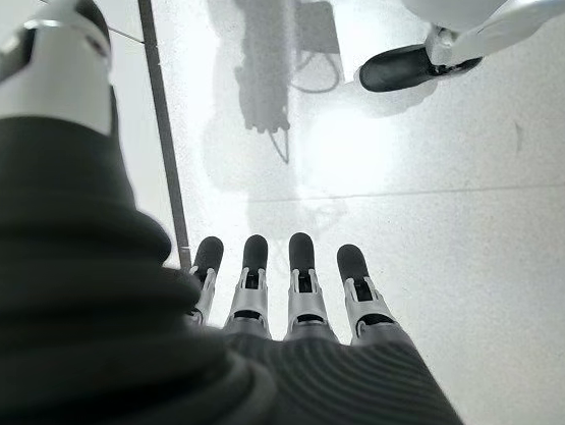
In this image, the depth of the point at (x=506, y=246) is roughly 65.3 centimeters.
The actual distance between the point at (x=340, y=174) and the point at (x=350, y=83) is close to 16.8 centimeters.
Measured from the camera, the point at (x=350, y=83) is 56.8 centimeters away.
